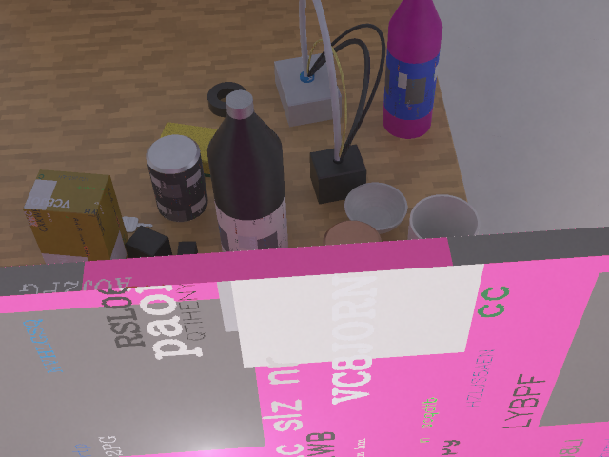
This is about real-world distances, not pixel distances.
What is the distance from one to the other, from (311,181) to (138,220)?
0.850 ft

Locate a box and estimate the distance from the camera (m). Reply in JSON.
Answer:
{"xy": [75, 217], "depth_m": 1.078}

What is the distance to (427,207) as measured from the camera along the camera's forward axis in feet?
3.817

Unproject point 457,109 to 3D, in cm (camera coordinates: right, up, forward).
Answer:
(45.0, 34.9, 259.9)

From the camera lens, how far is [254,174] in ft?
3.294

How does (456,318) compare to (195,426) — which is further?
(195,426)

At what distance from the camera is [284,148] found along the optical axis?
4.443 feet

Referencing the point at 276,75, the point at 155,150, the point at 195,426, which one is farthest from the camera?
the point at 276,75

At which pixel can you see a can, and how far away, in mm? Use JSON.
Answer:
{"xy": [177, 177], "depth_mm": 1188}

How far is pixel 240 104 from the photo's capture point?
0.965 m

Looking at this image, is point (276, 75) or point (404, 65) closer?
point (404, 65)

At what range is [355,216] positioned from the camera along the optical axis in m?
1.254

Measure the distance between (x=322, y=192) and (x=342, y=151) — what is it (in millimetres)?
67

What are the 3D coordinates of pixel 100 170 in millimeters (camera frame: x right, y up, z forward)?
(-309, 87, 1333)

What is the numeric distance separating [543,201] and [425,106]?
115.5 centimetres

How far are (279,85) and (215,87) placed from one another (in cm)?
10.4

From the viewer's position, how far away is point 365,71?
124.6 cm

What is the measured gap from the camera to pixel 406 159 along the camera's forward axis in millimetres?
1333

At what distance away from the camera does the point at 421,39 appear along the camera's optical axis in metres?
1.214
